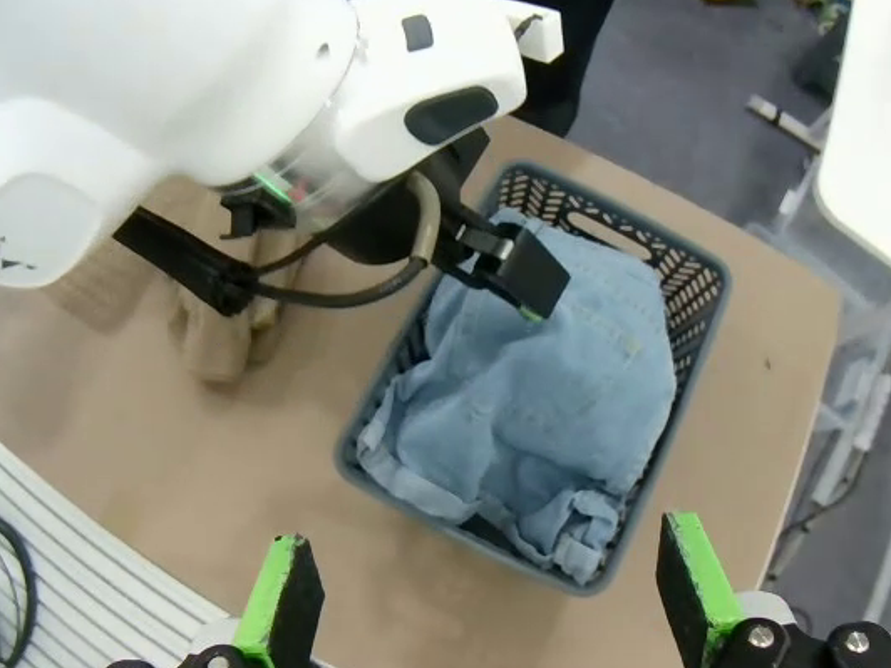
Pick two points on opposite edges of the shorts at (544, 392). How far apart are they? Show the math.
True span ~ 18.9 cm
Edge pixels: (424, 337), (655, 443)
Apparent span = sqrt((655 - 424)**2 + (443 - 337)**2) = 254 px
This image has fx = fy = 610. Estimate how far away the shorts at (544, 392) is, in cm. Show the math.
Depth = focal length * true span / apparent span = 610 * 18.9 / 254 = 45.4 cm
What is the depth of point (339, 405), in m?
0.551
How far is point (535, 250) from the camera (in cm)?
29.3
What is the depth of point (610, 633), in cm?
53.5
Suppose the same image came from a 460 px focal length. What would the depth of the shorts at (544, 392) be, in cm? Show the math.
Depth = focal length * true span / apparent span = 460 * 18.9 / 254 = 34.2 cm
